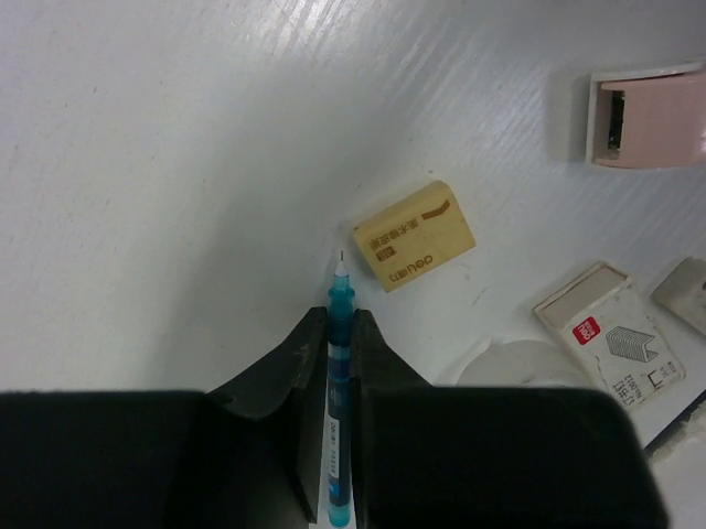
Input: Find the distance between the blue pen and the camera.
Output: Maybe 14.0 cm.
